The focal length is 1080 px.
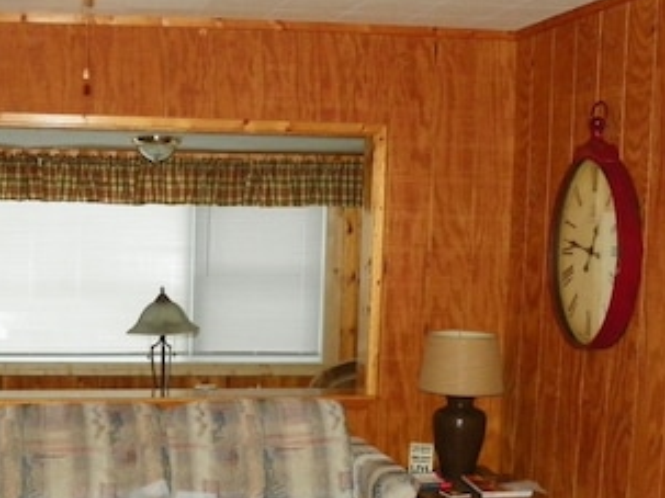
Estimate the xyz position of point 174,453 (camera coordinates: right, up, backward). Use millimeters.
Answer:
(-651, -843, -4371)

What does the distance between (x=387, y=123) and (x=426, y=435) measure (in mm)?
1477

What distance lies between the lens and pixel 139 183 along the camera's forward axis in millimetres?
6889

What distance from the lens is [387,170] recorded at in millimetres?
5069

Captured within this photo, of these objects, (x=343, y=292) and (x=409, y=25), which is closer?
(x=409, y=25)

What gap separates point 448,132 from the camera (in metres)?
5.14

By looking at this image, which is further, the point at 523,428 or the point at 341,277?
the point at 341,277

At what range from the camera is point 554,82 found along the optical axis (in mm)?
4784

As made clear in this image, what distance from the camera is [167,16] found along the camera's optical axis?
4.77 m

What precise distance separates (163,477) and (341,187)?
325 cm

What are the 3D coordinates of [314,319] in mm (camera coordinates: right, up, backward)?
(-123, -482, -7374)

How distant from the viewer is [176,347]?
7.13m

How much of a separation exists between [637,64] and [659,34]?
166 mm

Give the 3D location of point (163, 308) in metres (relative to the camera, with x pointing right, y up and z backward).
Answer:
(-0.98, -0.34, -6.21)

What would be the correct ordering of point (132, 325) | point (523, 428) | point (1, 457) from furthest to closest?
point (132, 325) > point (523, 428) > point (1, 457)

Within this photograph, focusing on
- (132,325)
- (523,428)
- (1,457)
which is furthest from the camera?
(132,325)

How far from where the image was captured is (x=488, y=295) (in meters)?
5.21

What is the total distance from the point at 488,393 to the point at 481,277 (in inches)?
29.7

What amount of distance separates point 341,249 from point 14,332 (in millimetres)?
2255

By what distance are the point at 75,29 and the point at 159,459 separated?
6.32ft

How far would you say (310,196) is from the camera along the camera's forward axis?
714cm

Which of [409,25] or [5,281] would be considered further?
[5,281]

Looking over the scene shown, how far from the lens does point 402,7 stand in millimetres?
4560
